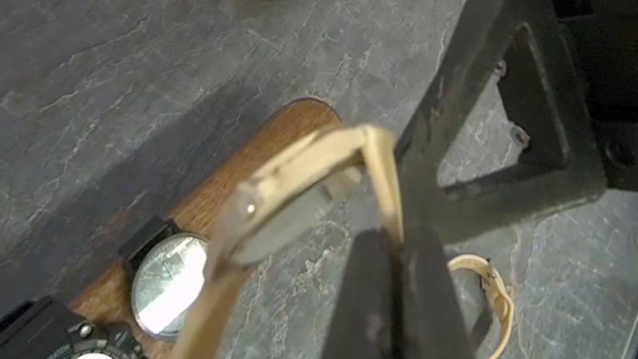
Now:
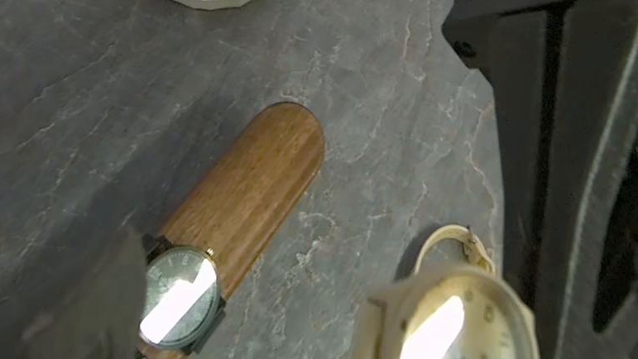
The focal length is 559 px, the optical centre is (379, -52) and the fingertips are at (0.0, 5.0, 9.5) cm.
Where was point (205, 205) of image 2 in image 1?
[218, 193]
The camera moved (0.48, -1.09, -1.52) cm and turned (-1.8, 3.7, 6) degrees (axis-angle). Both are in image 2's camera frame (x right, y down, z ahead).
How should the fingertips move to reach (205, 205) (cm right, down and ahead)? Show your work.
In image 1: (218, 193)
Lens distortion: small, but non-square pixels can throw off triangulation
Estimated depth ≈ 29.7 cm
Right of the camera ≈ -9.3 cm
Down from the camera ≈ 12.8 cm
From the fingertips = (right, down, depth) - fingertips = (-9.3, 12.8, 29.7) - (0.0, 5.0, 9.5) = (-9.3, 7.8, 20.2) cm
Between the fingers? no
